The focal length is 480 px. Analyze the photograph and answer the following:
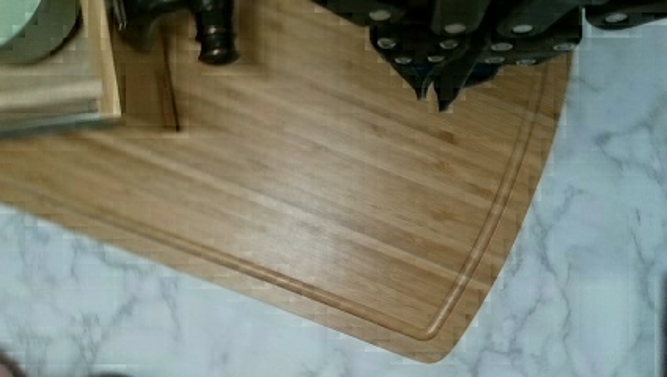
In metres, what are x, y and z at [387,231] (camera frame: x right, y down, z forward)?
(0.035, 0.036, 0.362)

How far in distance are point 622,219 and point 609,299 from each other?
0.062m

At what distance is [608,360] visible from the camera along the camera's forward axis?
0.374 m

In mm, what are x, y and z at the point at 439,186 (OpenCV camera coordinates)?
(74, 2, 362)

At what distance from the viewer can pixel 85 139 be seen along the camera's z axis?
14.20 inches

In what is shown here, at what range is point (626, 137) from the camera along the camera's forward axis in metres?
0.372

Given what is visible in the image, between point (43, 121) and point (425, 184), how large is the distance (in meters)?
0.251

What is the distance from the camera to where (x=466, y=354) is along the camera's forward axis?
376 millimetres

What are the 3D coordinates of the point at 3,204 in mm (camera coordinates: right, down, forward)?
(-260, 17, 375)

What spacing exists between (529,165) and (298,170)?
6.77 inches

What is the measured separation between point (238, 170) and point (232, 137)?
2.5 centimetres

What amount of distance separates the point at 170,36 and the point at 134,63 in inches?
3.06

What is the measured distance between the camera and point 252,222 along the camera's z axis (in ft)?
1.190

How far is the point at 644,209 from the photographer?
0.372 metres

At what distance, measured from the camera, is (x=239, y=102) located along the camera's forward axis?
36.0cm

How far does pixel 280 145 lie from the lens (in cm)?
36.1

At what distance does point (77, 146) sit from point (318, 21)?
0.201 m

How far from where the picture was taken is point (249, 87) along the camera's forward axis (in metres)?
0.360
